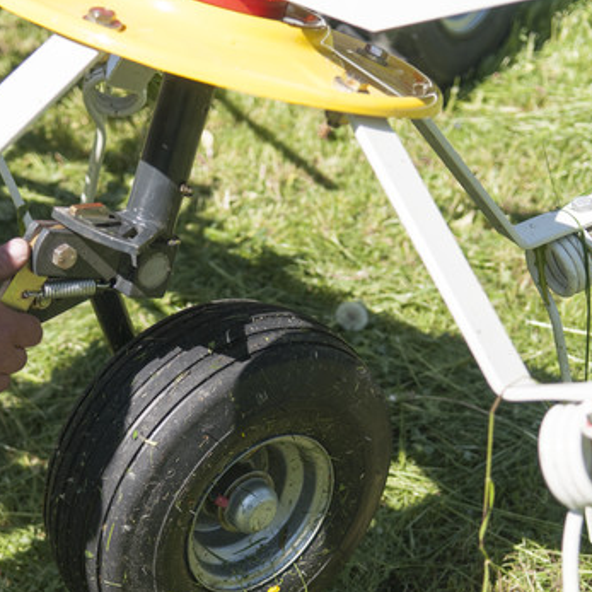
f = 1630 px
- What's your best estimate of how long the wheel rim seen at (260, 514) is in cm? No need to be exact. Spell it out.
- nineteen centimetres
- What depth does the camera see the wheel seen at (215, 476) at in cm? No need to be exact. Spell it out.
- one hundred sixty-two centimetres
